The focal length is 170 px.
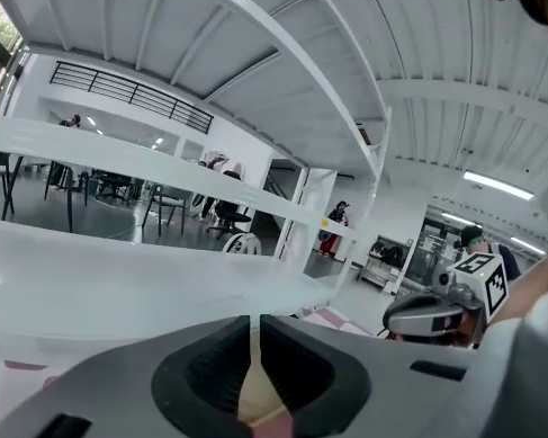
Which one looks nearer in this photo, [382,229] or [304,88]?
[304,88]

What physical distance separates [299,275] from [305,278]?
0.205 feet

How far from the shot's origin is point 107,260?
17.40 inches

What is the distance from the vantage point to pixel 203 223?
3317mm

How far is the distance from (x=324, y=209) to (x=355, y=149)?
802 millimetres

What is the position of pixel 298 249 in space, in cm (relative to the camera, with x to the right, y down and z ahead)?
(21.7, 26.2, 145.9)

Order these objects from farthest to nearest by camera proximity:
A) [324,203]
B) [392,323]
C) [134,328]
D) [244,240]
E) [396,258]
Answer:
[396,258]
[324,203]
[244,240]
[134,328]
[392,323]

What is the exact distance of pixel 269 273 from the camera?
100.1cm

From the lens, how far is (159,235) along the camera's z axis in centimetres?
183.9

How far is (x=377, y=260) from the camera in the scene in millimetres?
3887

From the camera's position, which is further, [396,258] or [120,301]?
[396,258]

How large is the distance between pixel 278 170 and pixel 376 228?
3057 mm

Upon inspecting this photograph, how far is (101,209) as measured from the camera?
1847mm

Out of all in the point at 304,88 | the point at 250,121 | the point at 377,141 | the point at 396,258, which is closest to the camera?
the point at 304,88

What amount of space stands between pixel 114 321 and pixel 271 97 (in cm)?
88.1

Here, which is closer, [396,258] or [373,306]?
[373,306]

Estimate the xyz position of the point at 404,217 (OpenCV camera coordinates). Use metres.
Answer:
(3.295, -0.086, 3.811)

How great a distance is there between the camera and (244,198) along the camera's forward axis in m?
0.36

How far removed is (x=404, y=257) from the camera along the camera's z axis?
3566 mm

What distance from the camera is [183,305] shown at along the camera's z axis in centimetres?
42.8

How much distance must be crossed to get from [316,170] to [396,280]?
12.455 feet

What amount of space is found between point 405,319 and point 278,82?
69.1cm

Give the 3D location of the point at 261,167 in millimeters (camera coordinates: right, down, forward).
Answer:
(-254, -1111, 3586)
